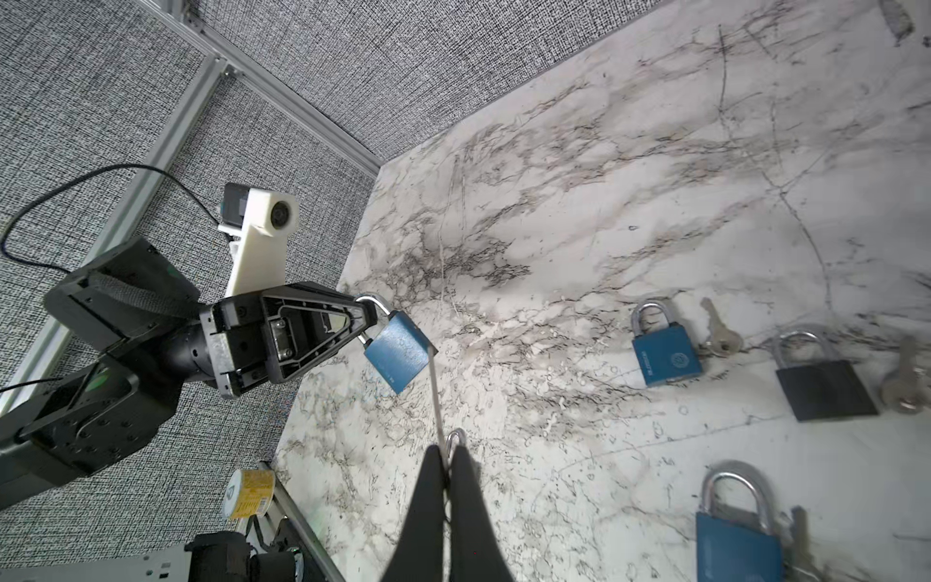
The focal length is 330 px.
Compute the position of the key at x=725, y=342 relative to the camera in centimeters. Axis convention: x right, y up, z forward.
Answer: (19.1, -4.2, 22.7)
